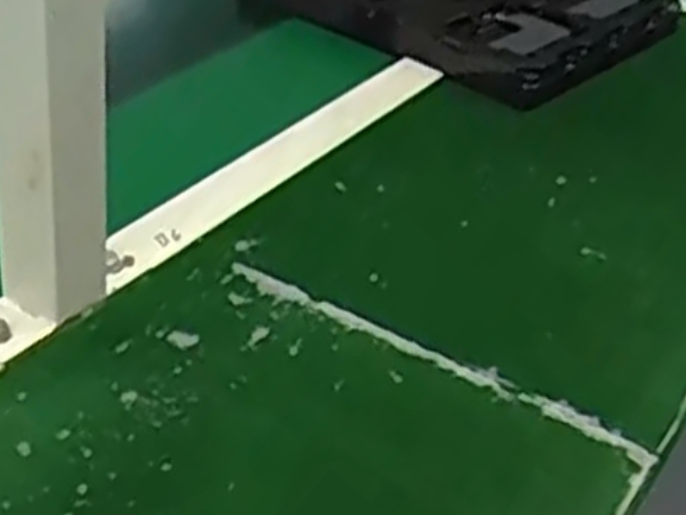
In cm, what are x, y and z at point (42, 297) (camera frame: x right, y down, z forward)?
(-15.6, 2.1, 57.2)

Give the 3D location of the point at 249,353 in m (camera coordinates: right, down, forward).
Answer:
(-0.049, 0.051, 0.581)

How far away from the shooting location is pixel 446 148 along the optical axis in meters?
0.776

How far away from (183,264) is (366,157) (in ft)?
0.548

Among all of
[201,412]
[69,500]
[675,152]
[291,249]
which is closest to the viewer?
[69,500]

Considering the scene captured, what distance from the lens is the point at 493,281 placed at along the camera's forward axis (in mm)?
669

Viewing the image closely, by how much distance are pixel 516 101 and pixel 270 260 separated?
281 mm

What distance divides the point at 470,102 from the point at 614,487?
394 millimetres

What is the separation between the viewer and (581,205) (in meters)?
0.761

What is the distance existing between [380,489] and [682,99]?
0.500 meters

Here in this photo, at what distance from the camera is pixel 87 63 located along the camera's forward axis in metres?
0.527

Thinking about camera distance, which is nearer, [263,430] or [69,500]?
[69,500]

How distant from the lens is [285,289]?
0.625 meters

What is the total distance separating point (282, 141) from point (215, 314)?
0.201 metres

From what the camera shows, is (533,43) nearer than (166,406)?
No

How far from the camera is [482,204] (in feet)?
2.410

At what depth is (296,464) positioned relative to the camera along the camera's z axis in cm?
52.3

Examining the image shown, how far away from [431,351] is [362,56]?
0.416 meters

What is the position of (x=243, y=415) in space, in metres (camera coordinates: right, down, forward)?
(-0.049, 0.078, 0.544)

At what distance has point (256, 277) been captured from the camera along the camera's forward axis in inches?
25.02

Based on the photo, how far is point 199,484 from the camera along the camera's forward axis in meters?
0.495

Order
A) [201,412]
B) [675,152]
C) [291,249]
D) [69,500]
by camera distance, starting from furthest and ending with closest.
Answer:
[675,152], [291,249], [201,412], [69,500]

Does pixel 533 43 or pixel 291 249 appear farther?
pixel 533 43
